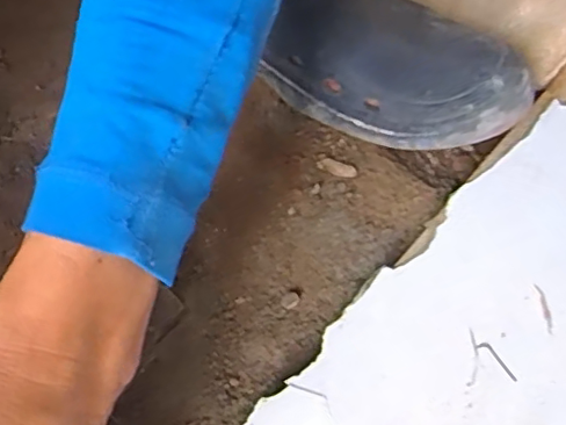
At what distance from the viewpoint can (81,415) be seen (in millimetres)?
198

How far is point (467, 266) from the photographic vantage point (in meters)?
0.322

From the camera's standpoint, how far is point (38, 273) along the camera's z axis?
0.195m

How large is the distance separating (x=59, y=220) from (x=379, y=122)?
8.04 inches

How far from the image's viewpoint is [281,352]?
309mm

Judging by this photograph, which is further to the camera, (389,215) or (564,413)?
(389,215)

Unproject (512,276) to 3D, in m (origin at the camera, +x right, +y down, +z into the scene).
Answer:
(0.106, 0.031, 0.321)

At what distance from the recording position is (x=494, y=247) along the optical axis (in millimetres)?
329

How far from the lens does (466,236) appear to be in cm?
33.1

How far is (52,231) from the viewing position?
197 millimetres

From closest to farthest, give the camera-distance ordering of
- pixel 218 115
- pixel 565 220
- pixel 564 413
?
pixel 218 115
pixel 564 413
pixel 565 220

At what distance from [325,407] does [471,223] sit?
12.0 centimetres

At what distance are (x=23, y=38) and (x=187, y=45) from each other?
0.885ft

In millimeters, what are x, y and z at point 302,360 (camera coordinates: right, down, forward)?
(8, 70, 308)

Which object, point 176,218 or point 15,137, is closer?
point 176,218

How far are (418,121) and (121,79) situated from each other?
0.185 m

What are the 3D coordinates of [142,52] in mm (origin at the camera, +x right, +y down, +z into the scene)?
(-46, -52, 209)

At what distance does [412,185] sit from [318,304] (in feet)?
0.292

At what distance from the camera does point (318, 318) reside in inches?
12.58

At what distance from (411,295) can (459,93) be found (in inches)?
4.18

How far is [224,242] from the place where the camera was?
0.337 meters

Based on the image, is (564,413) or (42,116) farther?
(42,116)

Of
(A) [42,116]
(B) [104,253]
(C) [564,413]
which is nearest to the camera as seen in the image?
(B) [104,253]
